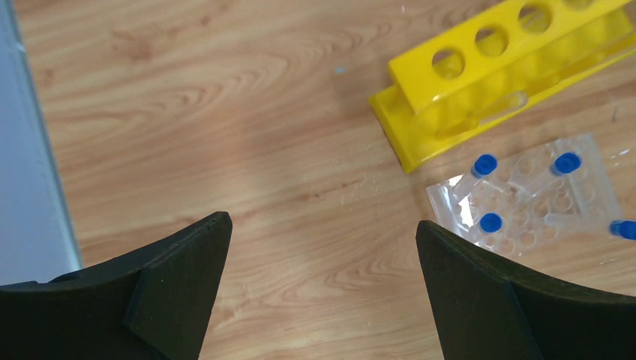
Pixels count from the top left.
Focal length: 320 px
The actual distance between pixel (271, 219) and pixel (43, 108) is close to 0.246 metres.
Going straight from pixel (230, 149) to pixel (371, 64) covers 0.154 metres.
The picture puts pixel (43, 108) at a depth of 0.309 metres.
